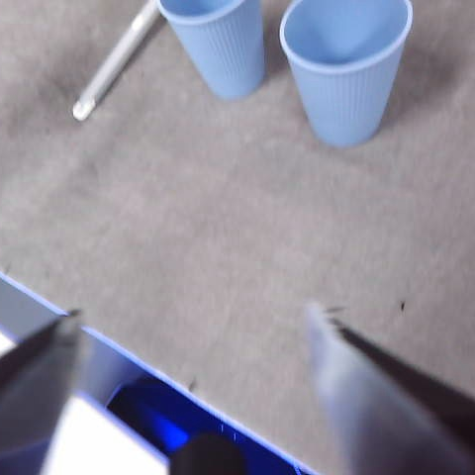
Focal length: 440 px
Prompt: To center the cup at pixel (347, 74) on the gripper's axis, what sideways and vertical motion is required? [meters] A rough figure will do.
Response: 0.09 meters right / 0.07 meters up.

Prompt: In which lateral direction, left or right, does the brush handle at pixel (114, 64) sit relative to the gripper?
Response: Left.

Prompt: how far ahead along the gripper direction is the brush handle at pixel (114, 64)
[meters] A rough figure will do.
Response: 0.40 meters.

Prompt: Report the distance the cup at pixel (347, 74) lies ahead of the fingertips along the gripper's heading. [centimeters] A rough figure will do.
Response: 17 centimeters.

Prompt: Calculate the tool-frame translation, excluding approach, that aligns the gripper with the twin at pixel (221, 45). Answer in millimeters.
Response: 18 millimeters right / 85 millimeters up.

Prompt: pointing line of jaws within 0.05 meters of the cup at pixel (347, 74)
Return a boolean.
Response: False

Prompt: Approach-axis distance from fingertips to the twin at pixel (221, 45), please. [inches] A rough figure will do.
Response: 11 inches.

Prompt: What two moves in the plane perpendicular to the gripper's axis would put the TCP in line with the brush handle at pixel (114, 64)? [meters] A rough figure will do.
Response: 0.09 meters left / 0.07 meters up.

